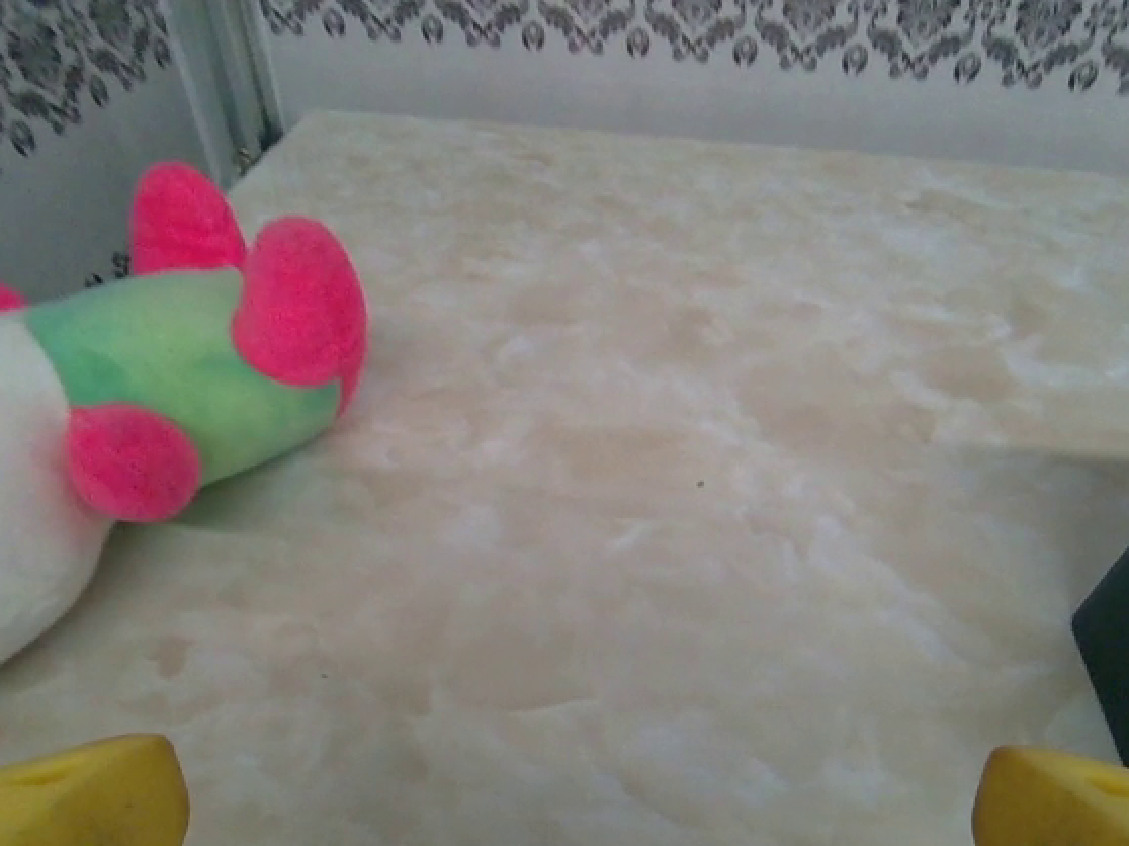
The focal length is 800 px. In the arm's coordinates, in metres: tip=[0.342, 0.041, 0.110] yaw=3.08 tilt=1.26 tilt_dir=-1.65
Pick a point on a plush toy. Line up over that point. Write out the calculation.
Plush toy: at (162, 385)
Spot straight below the gripper: below the image
Gap right in the image ≈ -0.110 m
Gap up in the image ≈ 0.129 m
Image right, in the arm's axes = (cos(yaw), sin(yaw)) = (cos(3.08), sin(3.08)) = (-0.998, 0.062)
Image up, in the arm's axes = (-sin(yaw), cos(yaw)) = (-0.062, -0.998)
Move = gap right × image right + gap up × image up = -0.110 × (-0.998, 0.062) + 0.129 × (-0.062, -0.998) = (0.102, -0.136) m
New position = tip + move = (0.342, 0.041) + (0.102, -0.136) = (0.444, -0.095) m
Length of the move = √(0.102² + (-0.136)²) = 0.170 m
Lined up before the move (within 0.02 m)? 0.170 ≥ 0.02, so no
